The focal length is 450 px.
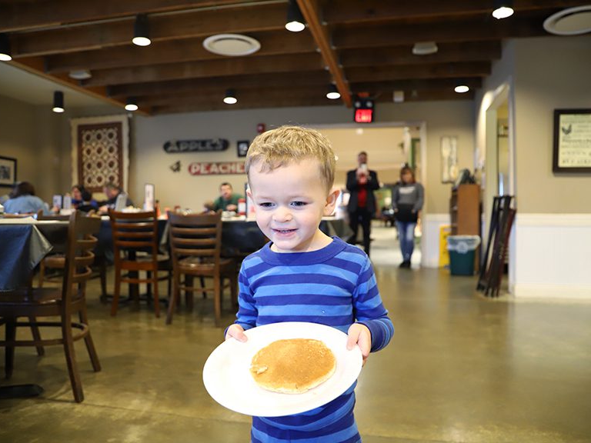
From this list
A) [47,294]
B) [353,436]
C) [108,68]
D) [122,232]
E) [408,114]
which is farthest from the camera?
[408,114]

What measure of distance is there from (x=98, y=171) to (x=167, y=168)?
1309 mm

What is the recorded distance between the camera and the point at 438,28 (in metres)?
4.55

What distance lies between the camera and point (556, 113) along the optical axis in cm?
437

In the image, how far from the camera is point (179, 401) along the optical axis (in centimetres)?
206

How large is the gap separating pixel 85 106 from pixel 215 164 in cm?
276

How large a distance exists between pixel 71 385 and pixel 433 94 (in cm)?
631

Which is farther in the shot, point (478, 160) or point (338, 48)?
point (478, 160)

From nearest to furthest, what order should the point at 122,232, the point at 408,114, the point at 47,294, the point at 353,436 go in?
the point at 353,436
the point at 47,294
the point at 122,232
the point at 408,114

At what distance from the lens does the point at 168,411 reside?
197cm

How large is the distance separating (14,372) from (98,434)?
1009mm

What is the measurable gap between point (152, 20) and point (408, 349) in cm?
395

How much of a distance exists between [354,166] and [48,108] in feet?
44.3

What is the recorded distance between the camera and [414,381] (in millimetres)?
2256

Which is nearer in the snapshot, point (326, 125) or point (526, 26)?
point (526, 26)

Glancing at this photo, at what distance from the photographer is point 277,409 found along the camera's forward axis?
0.71m

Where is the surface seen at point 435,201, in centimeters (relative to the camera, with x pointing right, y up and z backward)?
(227, 33, -717)

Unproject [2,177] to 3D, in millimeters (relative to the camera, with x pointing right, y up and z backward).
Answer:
(-4900, 741, -7645)

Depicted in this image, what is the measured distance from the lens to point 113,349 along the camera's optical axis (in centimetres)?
285

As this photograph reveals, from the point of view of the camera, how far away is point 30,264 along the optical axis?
191 centimetres

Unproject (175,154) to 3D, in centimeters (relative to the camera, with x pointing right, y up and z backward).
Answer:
(-214, 118, -802)

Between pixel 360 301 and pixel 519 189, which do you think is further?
pixel 519 189

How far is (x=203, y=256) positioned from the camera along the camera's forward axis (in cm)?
395
